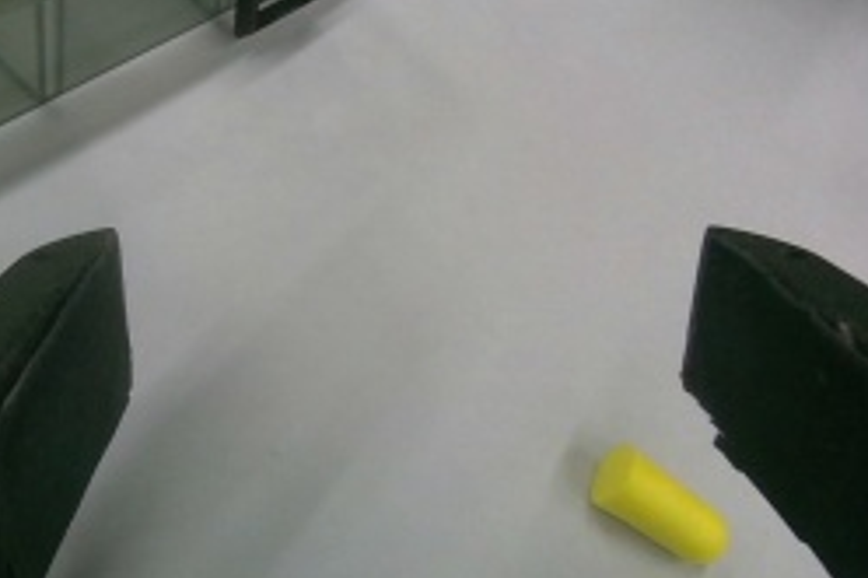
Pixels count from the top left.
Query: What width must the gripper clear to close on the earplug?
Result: approx. 1.2cm
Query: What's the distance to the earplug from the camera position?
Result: approx. 13.4cm
